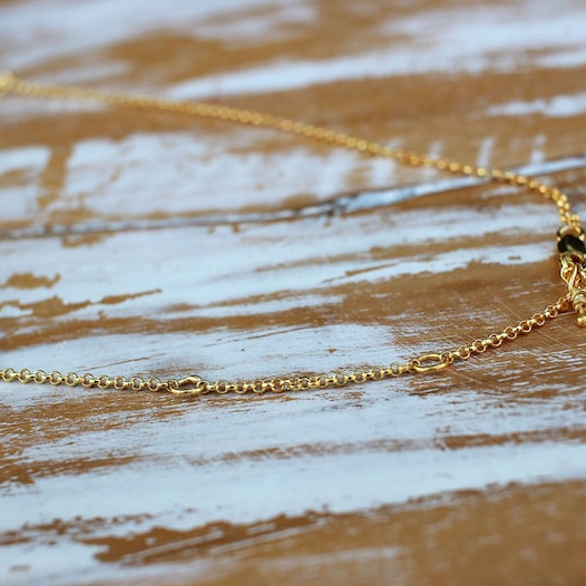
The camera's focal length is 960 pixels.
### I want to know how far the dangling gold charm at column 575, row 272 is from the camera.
The camera is 16.2 cm from the dangling gold charm at column 575, row 272.

